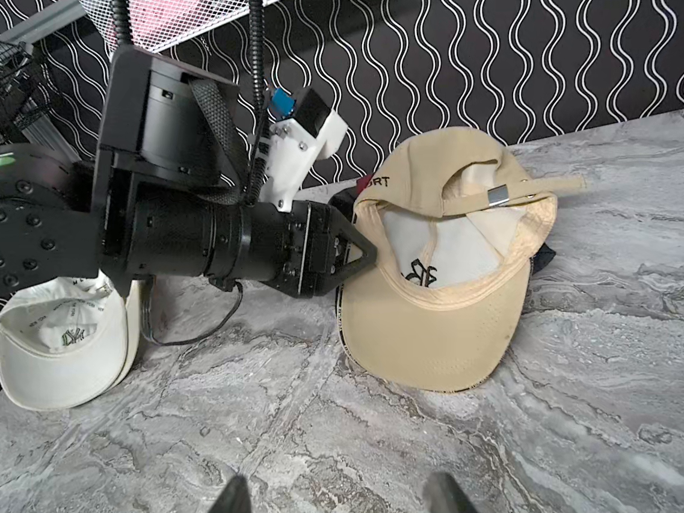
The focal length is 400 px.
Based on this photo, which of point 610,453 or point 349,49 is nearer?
point 610,453

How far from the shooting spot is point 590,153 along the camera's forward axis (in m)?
0.59

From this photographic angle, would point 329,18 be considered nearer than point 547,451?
No

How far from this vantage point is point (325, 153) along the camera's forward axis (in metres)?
0.34

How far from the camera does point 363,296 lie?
41.5 cm

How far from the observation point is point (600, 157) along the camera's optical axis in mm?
569

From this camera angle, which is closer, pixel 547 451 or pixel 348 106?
pixel 547 451

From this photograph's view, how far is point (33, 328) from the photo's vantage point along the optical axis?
2.066 ft

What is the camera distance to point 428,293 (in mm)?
419

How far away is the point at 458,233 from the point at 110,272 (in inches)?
13.33

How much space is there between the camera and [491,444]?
34.8 cm

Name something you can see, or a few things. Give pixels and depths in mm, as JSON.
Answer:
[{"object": "silver buckle", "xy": [499, 196], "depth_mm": 429}]

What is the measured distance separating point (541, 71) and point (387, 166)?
14.04 inches

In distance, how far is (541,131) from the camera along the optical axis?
0.65 meters

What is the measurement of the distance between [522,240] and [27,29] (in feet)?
2.81

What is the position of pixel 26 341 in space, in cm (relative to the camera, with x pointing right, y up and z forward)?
(-47.6, -12.0, 60.6)

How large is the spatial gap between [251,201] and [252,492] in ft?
0.90

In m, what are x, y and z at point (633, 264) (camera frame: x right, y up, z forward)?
(0.308, -0.008, 0.425)
